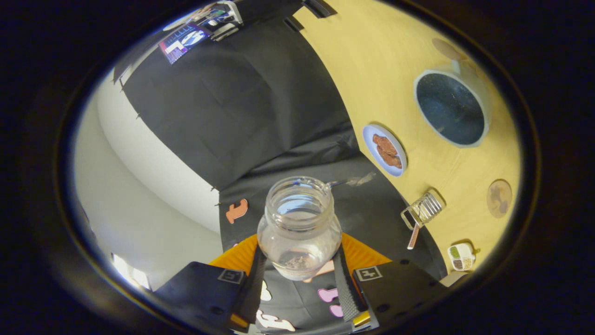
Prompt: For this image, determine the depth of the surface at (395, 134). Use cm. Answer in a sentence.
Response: From the viewpoint of this photo, the surface at (395, 134) is 35.8 centimeters away.

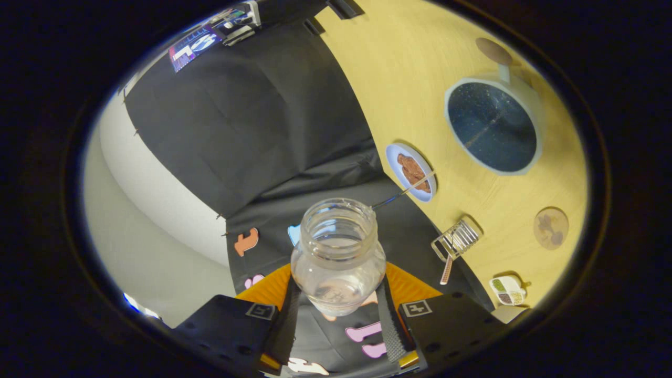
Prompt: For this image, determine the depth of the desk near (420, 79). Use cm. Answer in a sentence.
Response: From the viewpoint of this photo, the desk near (420, 79) is 20.7 centimeters away.

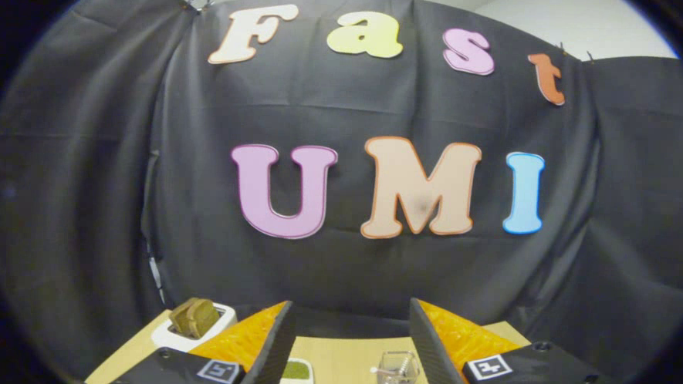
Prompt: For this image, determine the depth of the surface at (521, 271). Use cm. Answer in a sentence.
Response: From the viewpoint of this photo, the surface at (521, 271) is 73.0 centimeters away.

